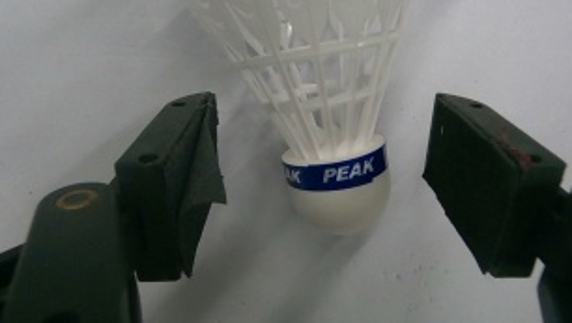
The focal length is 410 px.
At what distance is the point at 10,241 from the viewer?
10.3cm

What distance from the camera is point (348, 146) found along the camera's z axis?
0.090m

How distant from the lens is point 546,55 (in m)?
0.128

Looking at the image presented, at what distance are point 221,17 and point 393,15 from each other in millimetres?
33

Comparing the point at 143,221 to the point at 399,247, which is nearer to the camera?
the point at 143,221

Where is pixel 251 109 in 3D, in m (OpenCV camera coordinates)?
(-0.010, -0.015, 0.113)

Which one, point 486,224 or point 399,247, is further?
point 399,247

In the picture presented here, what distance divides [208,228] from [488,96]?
0.308 feet

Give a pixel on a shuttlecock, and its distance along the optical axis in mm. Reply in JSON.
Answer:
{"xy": [328, 66], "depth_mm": 80}

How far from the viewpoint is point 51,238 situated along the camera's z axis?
0.193 ft

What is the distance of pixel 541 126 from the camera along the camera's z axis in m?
0.127

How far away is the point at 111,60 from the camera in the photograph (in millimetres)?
108

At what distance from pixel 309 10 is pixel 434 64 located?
0.212 feet

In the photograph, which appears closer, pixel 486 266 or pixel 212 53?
pixel 486 266

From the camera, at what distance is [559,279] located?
0.208 ft

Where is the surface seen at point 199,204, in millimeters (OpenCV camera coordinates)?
(-17, 8, 79)

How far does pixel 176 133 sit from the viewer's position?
7.6cm

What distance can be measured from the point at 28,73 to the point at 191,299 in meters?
0.072
